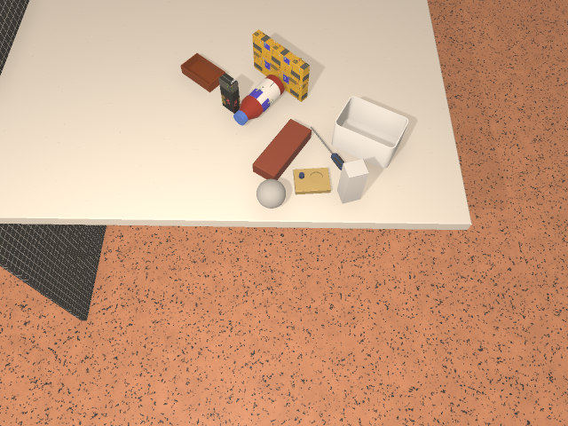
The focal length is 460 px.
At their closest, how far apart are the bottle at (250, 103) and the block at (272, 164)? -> Approx. 0.061 m.
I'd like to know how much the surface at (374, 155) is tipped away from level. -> Approx. 90 degrees.
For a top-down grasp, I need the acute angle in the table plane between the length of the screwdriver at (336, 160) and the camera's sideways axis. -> Approx. 58 degrees.
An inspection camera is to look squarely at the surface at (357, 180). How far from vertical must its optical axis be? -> Approx. 89 degrees.
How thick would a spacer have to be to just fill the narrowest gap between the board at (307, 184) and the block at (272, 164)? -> Approx. 0.016 m.
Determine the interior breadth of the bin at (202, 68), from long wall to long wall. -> Approx. 0.049 m.
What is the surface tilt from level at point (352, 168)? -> Approx. 0 degrees.
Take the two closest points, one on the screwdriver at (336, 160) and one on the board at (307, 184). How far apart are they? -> Approx. 0.020 m.
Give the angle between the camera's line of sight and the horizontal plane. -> Approx. 63 degrees.
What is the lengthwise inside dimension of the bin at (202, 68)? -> Approx. 0.086 m.
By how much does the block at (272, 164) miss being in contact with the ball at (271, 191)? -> Approx. 0.010 m.
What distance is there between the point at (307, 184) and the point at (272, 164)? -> Approx. 0.079 m.
